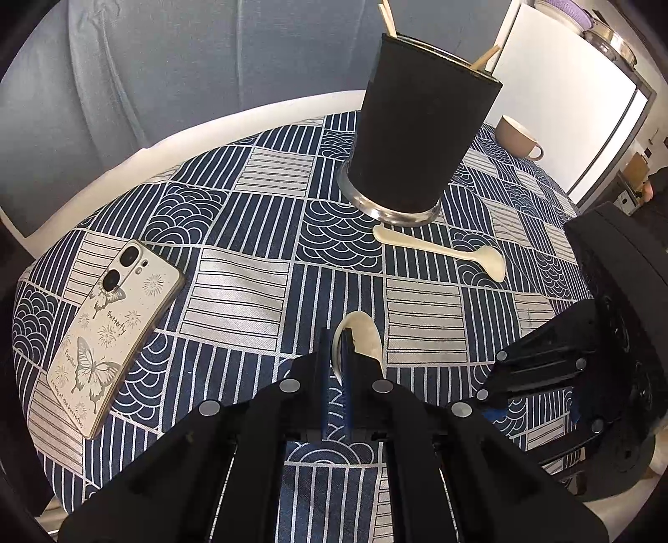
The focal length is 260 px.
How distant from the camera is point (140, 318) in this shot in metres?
0.146

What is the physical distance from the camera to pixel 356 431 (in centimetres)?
6.7

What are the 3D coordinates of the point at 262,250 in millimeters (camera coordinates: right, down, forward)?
(-57, -17, 203)

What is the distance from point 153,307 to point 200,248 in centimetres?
6.2

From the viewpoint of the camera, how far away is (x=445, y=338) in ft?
0.622

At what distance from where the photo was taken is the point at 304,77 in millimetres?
317

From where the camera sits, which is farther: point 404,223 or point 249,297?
point 404,223

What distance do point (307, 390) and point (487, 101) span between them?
0.710 ft

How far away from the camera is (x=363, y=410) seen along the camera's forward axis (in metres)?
0.073

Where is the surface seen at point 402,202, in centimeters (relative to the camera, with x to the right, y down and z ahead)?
(6.4, -6.4, 22.7)

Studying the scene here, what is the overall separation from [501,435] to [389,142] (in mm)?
201

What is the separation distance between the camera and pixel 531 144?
37.4cm

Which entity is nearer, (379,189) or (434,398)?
(434,398)

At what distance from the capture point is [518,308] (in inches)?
8.62

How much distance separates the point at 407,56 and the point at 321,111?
0.284m

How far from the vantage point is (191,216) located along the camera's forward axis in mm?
202

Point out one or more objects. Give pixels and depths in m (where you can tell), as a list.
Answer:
- beige cup [517,138]: 0.378 m
- blue patterned tablecloth [250,292]: 0.181 m
- plain cream spoon [442,252]: 0.231 m
- tall black utensil holder [421,133]: 0.165 m
- butterfly case [108,330]

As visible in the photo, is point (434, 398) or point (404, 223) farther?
point (404, 223)
